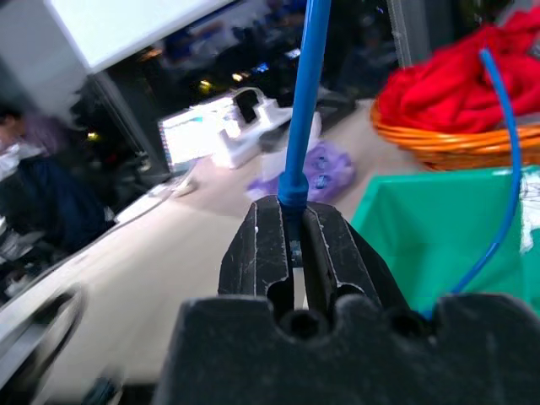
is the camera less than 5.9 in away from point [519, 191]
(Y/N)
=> N
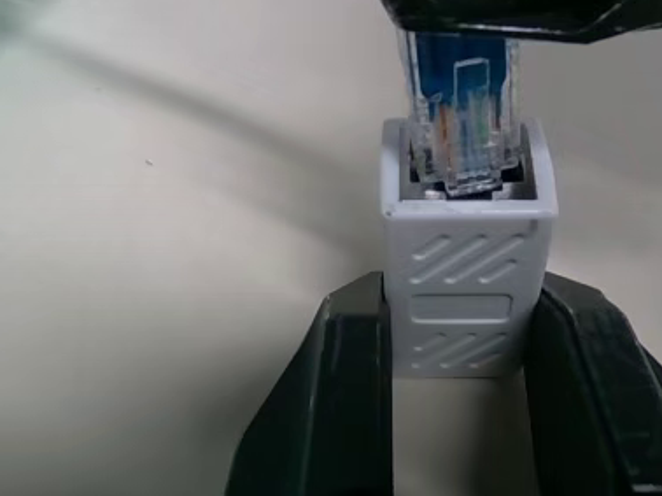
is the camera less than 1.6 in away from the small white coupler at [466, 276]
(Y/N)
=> N
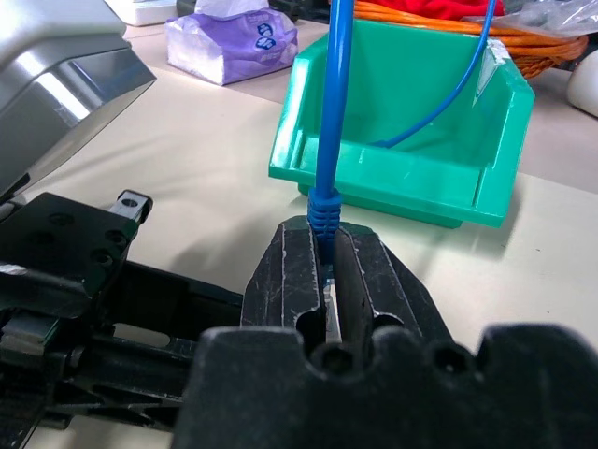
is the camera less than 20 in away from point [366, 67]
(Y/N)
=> Y
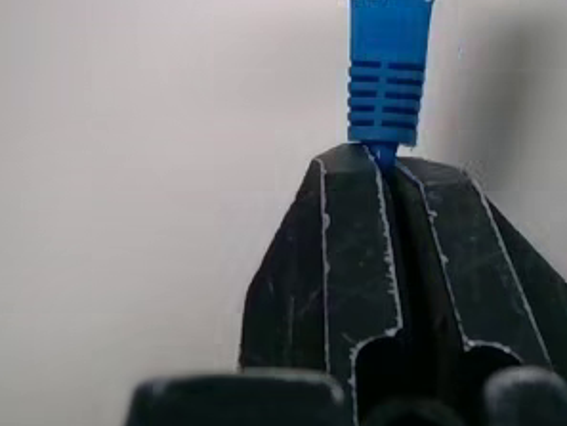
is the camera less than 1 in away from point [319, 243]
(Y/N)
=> N
